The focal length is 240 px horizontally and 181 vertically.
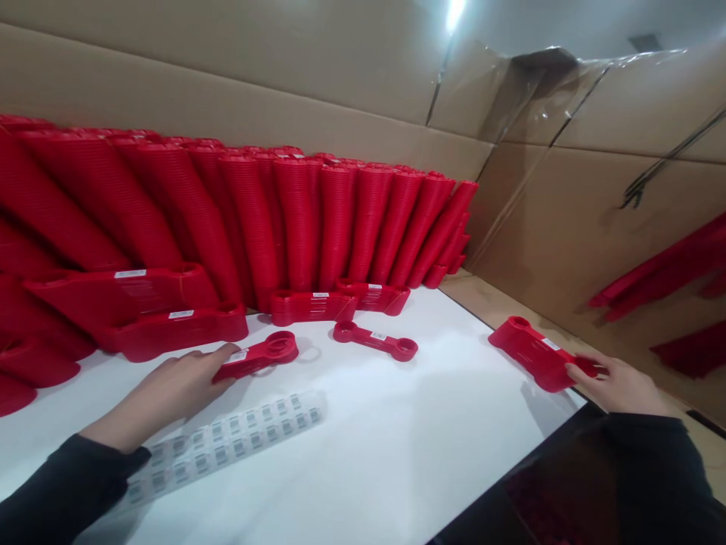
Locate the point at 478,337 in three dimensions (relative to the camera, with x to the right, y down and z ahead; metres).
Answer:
(0.234, 0.173, 0.467)

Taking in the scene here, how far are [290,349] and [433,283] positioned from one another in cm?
41.1

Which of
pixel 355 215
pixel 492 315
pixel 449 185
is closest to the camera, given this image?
pixel 355 215

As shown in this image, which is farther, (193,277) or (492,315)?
(492,315)

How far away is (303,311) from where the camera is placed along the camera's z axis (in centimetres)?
43.9

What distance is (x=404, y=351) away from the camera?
394 mm

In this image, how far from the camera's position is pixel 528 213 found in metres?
0.538

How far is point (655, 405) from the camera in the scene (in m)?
0.236

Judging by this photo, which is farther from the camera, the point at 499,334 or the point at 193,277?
the point at 499,334

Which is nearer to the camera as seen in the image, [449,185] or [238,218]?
[238,218]

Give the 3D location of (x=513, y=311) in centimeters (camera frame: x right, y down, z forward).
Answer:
(37.1, 12.7, 56.3)

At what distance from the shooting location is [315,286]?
495mm

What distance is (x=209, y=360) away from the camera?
0.291 m

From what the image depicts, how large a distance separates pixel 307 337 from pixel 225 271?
0.636 feet

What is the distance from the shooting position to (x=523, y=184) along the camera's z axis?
53.5cm

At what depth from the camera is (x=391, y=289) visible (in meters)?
0.469

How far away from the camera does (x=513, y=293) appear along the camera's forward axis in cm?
62.6

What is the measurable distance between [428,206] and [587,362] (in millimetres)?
416

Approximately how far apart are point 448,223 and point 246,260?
392 millimetres

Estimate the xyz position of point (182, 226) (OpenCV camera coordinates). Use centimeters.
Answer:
(-23.1, -7.8, 32.6)

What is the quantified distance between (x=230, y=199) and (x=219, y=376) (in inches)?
11.44

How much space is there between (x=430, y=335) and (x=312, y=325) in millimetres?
228

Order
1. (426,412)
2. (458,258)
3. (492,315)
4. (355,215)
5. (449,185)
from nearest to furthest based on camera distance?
1. (426,412)
2. (355,215)
3. (449,185)
4. (492,315)
5. (458,258)
